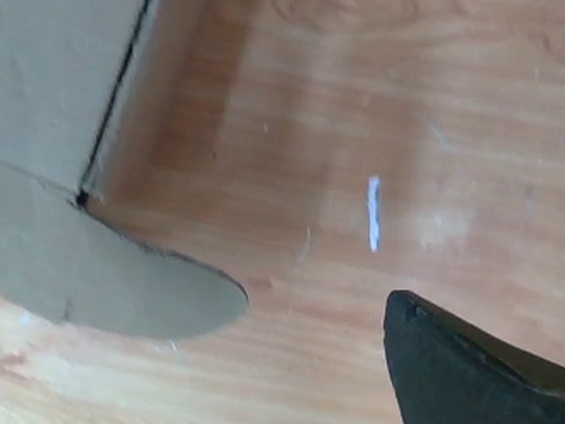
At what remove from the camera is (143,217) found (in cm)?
24.0

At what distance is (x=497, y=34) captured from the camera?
0.726ft

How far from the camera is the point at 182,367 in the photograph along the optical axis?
25.4 centimetres

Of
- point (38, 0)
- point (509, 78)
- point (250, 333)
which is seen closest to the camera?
point (38, 0)

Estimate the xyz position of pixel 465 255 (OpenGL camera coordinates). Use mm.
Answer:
(63, -15, -240)

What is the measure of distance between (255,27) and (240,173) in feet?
0.165

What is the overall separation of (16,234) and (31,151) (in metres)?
0.025

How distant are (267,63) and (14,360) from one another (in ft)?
0.509

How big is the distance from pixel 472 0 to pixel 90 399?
7.97 inches

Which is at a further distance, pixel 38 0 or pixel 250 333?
pixel 250 333

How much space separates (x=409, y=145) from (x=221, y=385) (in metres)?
0.115

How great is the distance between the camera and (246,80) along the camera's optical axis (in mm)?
227

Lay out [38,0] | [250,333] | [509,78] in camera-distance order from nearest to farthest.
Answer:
1. [38,0]
2. [509,78]
3. [250,333]

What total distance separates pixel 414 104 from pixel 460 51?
0.022 m

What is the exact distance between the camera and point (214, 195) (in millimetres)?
237

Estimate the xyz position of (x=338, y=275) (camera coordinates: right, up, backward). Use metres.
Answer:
(0.020, -0.023, -0.243)

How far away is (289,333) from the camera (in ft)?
0.818

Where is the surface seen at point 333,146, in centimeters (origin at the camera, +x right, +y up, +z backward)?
(1.7, 2.2, -23.2)

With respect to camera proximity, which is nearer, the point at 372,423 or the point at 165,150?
the point at 165,150

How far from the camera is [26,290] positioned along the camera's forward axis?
7.26 inches

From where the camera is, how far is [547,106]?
0.742ft

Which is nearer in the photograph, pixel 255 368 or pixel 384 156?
pixel 384 156

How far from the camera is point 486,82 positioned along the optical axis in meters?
0.225
